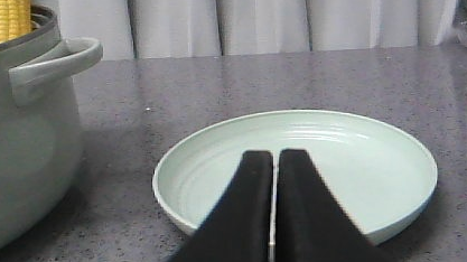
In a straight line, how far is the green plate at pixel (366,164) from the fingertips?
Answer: 31.7 cm away.
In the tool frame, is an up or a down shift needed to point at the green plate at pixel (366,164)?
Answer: It's down.
